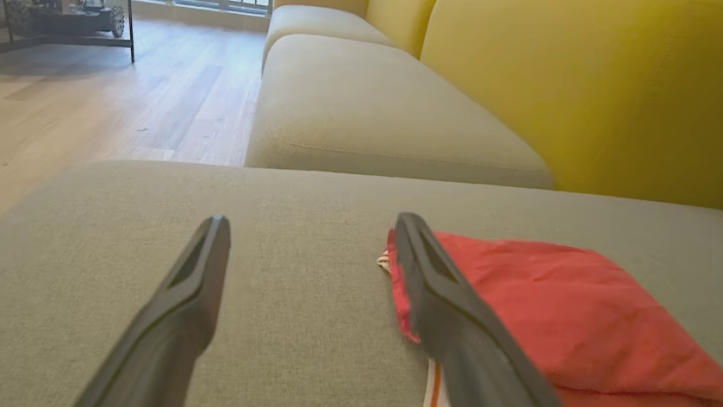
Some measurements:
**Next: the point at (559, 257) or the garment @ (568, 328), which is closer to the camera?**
The nearer one is the garment @ (568, 328).

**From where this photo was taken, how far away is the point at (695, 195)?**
Looks like 81.2cm.

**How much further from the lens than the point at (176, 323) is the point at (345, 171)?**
Just about 63.4cm.

